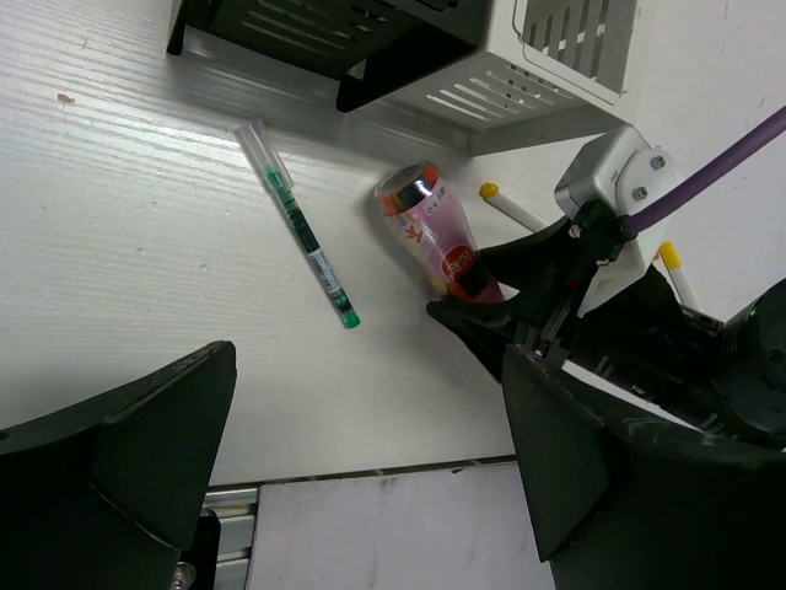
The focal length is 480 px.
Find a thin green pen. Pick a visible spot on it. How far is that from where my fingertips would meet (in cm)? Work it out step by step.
Where the fingertips would meet: at (366, 354), depth ~ 14.9 cm
Thin green pen: at (263, 156), depth ~ 28.0 cm
Ahead = object depth - fingertip depth = 28.0 - 14.9 = 13.1 cm
Right of the fingertips ~ -6.5 cm
Down from the fingertips ~ -10.0 cm
Distance = sqrt(ahead**2 + right**2 + down**2) = sqrt(13.1**2 + (-6.5)**2 + (-10.0)**2) = 17.7 cm
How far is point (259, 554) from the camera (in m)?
0.312
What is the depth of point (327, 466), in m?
0.333
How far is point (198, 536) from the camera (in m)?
0.288
